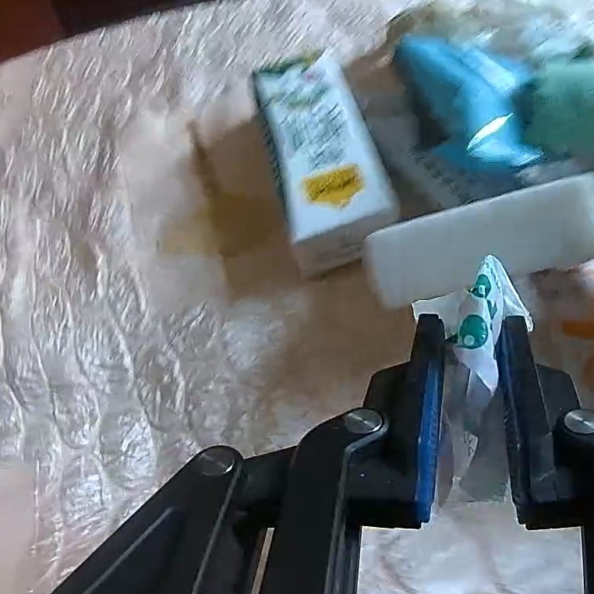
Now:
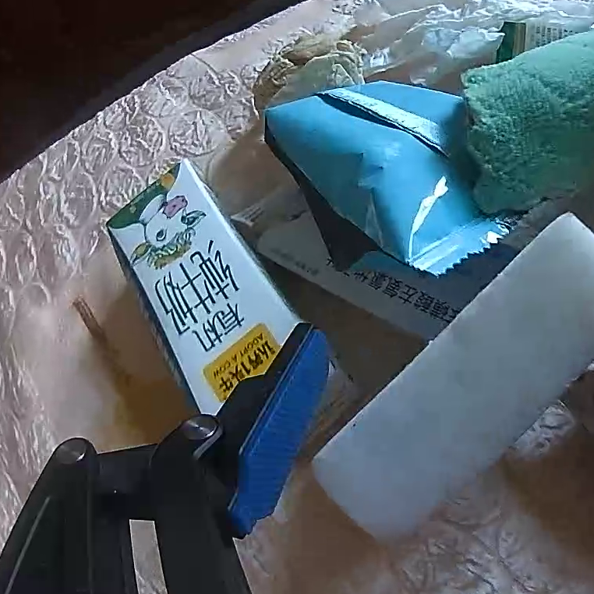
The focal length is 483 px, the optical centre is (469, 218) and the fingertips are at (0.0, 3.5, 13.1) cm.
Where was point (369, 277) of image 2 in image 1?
[432, 171]
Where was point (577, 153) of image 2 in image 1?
out of view
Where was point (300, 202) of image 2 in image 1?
[404, 105]
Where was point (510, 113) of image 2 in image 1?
[563, 92]
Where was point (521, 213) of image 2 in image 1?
[553, 155]
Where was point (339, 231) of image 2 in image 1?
[429, 127]
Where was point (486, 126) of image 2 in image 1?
[545, 94]
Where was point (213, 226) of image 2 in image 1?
[339, 96]
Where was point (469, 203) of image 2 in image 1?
[520, 135]
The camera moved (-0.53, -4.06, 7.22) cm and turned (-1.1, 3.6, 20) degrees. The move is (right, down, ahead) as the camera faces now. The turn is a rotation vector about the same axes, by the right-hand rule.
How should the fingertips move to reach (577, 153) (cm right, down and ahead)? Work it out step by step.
In image 1: out of view, so can't triangulate
Depth ≈ 15.3 cm
Right of the camera = (x - centre x) · depth / focal length = (577 - 469) · 15.3 / 483 = 3.4 cm
Down from the camera = (y - centre y) · depth / focal length = (153 - 218) · 15.3 / 483 = -2.1 cm
From the fingertips = (right, down, depth) - fingertips = (3.4, -2.1, 15.3) - (0.0, 3.5, 13.1) = (3.4, -5.6, 2.2) cm
Would closing now pinch that exact spot? no
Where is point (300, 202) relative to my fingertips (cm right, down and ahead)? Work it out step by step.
In image 1: (404, 105)
Lens distortion: small
Without the rotation = (404, 105) rotated by (1.1, -3.6, -20) degrees = (336, 129)
Shift in y = 129 - 202 = -73 px
Pixels from centre = 129 - 218 = -89 px
Depth = (focal length · move down - pixels from centre · move ahead) / shift = (483 · (-4.06) - (-89) · 7.22) / (-73) = (-1960.98 - (-642.58)) / (-73) = -1318.4 / (-73) = 18.1 cm
Right of the camera ≈ -6.6 cm
Down from the camera ≈ -0.6 cm
From the fingertips = (right, down, depth) - fingertips = (-6.6, -0.6, 18.1) - (0.0, 3.5, 13.1) = (-6.6, -4.1, 5.0) cm
Would closing now pinch that exact spot? no
